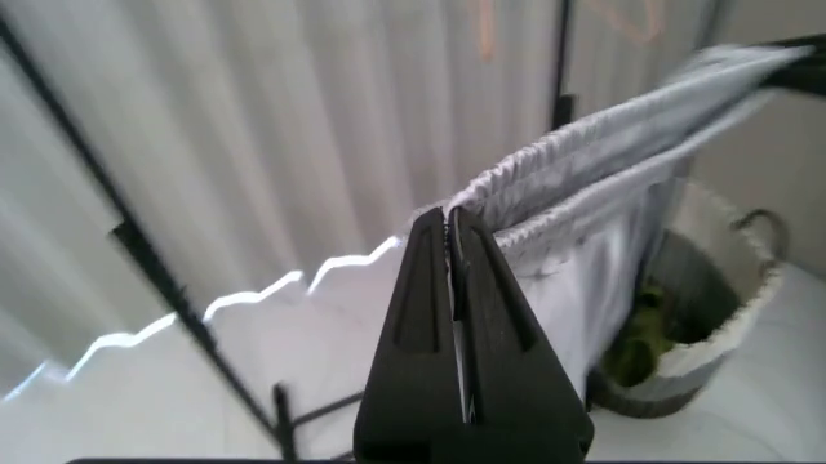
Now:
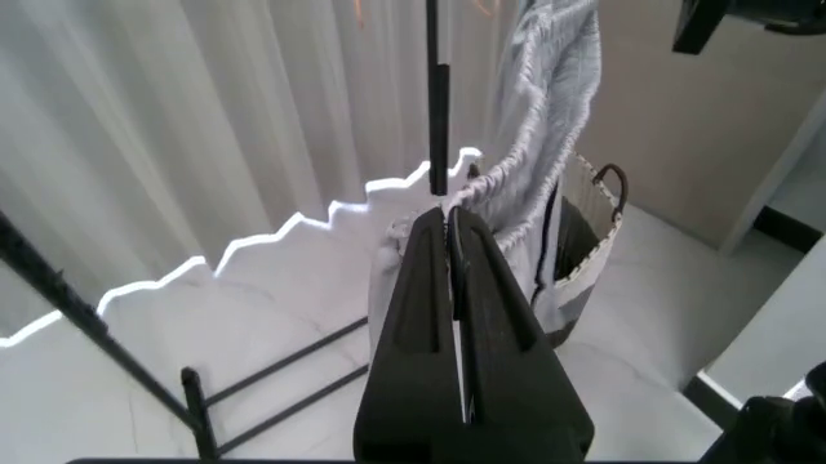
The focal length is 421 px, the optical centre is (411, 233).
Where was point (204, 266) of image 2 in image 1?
[298, 283]
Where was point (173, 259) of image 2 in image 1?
[272, 273]
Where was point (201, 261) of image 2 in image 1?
[296, 277]
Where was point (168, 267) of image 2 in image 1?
[267, 281]
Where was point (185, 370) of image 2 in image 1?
[277, 386]
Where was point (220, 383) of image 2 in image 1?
[309, 403]
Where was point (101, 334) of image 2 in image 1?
[212, 350]
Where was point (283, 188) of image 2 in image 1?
[380, 211]
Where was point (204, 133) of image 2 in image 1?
[312, 157]
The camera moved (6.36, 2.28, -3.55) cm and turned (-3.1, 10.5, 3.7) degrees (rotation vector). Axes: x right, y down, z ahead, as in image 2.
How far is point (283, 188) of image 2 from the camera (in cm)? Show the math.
Match in image 1: (380, 211)
Lens distortion: small
With the camera's turn undone = (380, 211) rotated by (3.1, -10.5, -3.7) degrees = (298, 192)
Disparity in x = 298 − 283 = 15 px
Pixels from centre = 298 − 411 = -113 px
Depth = (focal length × move right − pixels from centre × move ahead) / disparity = (421 × 6.36 − (-113) × (-3.55)) / 15 = (2677.56 − 401.15) / 15 = 2276.41 / 15 = 151.8 cm
